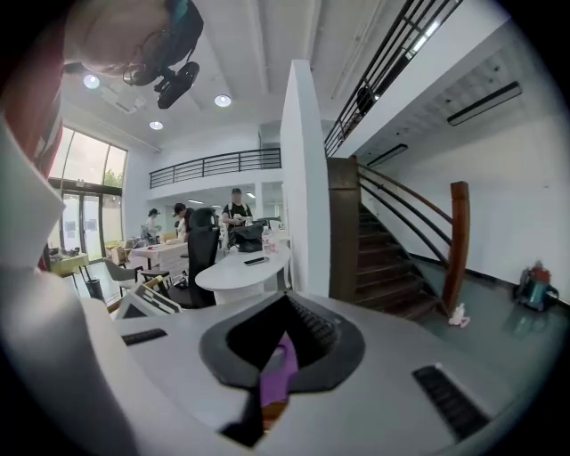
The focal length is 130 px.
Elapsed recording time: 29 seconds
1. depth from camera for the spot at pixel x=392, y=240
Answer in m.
Approx. 1.50 m.
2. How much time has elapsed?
29 seconds
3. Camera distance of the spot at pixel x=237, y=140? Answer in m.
Approx. 4.04 m.
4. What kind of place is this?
An indoor office or workshop
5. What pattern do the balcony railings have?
Parallel horizontal bars
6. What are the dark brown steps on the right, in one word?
Staircase
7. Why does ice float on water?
Ice floats because it is less dense than liquid water.
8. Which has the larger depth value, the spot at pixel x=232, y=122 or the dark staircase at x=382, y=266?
The spot at pixel x=232, y=122.
